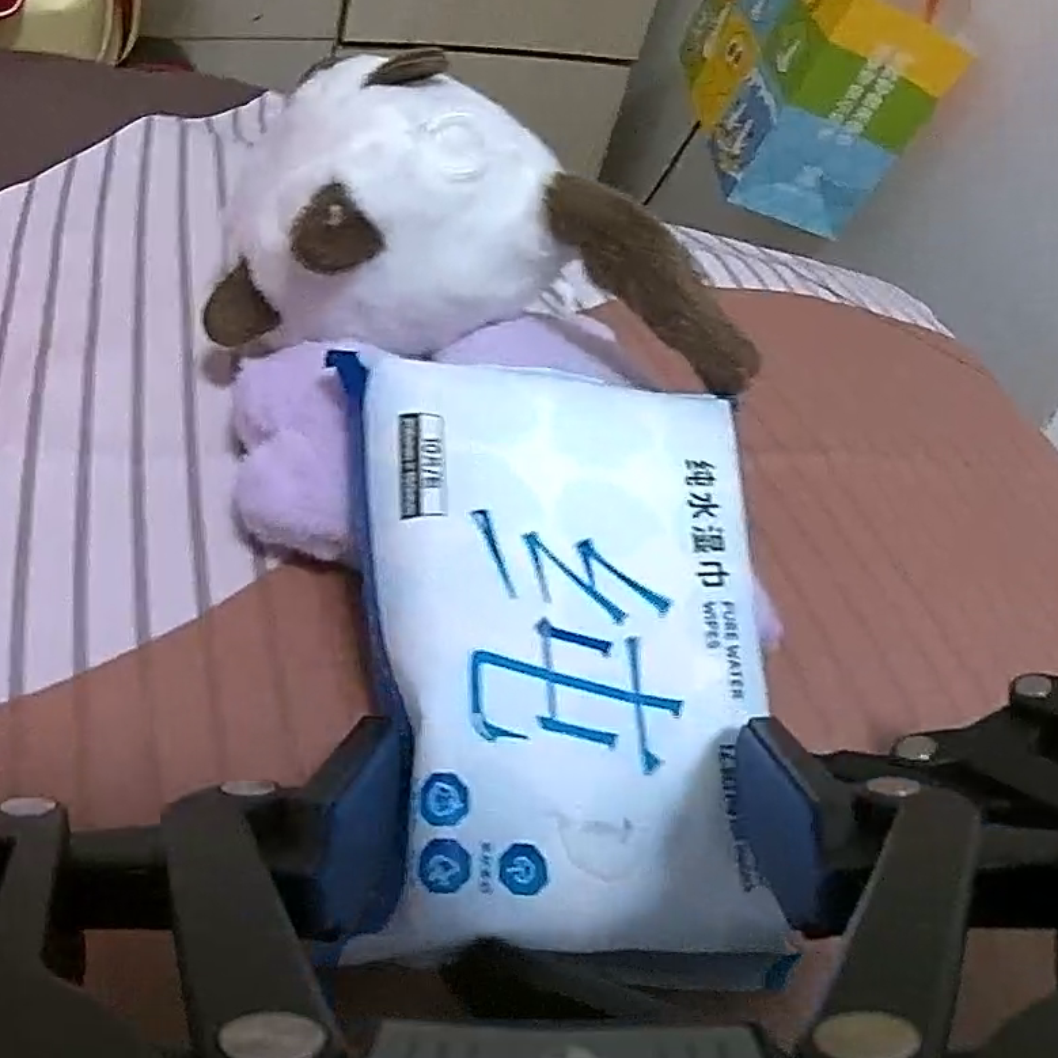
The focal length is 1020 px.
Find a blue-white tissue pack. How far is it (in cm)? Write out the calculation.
Pixel: (554, 533)
Endpoints: (374, 661), (761, 655)
Span in the image = sqrt((761 - 374)^2 + (661 - 655)^2) = 387 px
Physical span ≈ 6.7 cm
Depth = focal length * physical span / span in the image = 1020 * 6.7 / 387 = 17.7 cm
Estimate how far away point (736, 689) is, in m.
0.170
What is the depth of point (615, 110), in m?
1.084
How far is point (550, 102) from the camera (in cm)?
103.9
